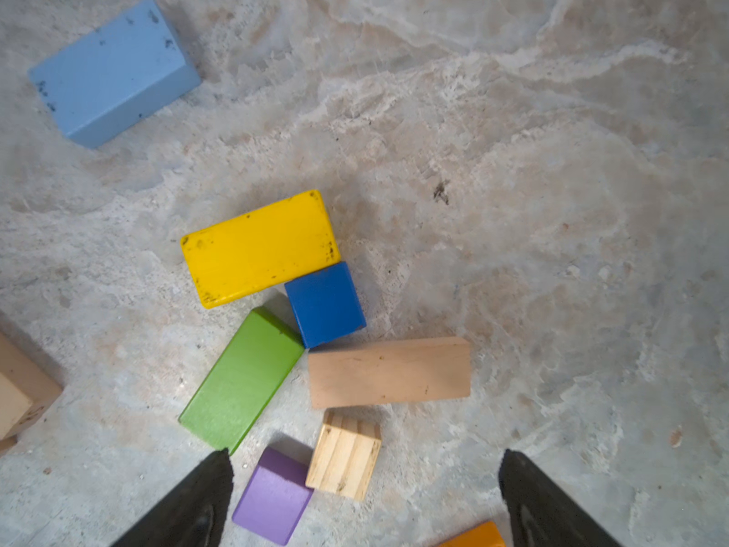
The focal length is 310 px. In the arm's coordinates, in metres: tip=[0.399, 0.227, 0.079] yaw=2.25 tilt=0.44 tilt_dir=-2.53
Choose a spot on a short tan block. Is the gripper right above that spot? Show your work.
Short tan block: at (350, 439)
Where the gripper would land: (356, 408)
Error right in the picture: about -0.003 m
Error up in the picture: about -0.015 m
Picture right, in the arm's axes = (cos(yaw), sin(yaw)) = (cos(2.25), sin(2.25)) = (-0.628, 0.778)
Picture up, in the arm's axes = (-sin(yaw), cos(yaw)) = (-0.778, -0.628)
Move = error right * picture right + error up * picture up = -0.003 * (-0.628, 0.778) + (-0.015) * (-0.778, -0.628) = (0.014, 0.007) m
Goal = tip + move = (0.399, 0.227) + (0.014, 0.007) = (0.413, 0.234) m
Length of the move = sqrt(0.014^2 + 0.007^2) = 0.016 m
Lined up (within 0.02 m)? 0.016 < 0.02, so yes
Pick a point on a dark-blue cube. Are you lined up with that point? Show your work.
Dark-blue cube: at (322, 295)
Where the gripper would land: (356, 408)
Error right in the picture: about -0.014 m
Error up in the picture: about 0.049 m
Picture right, in the arm's axes = (cos(yaw), sin(yaw)) = (cos(2.25), sin(2.25)) = (-0.628, 0.778)
Picture up, in the arm's axes = (-sin(yaw), cos(yaw)) = (-0.778, -0.628)
Move = error right * picture right + error up * picture up = -0.014 * (-0.628, 0.778) + 0.049 * (-0.778, -0.628) = (-0.029, -0.042) m
Goal = tip + move = (0.399, 0.227) + (-0.029, -0.042) = (0.370, 0.185) m
Length of the move = sqrt((-0.029)^2 + (-0.042)^2) = 0.051 m
Lined up (within 0.02 m)? 0.051 >= 0.02, so no
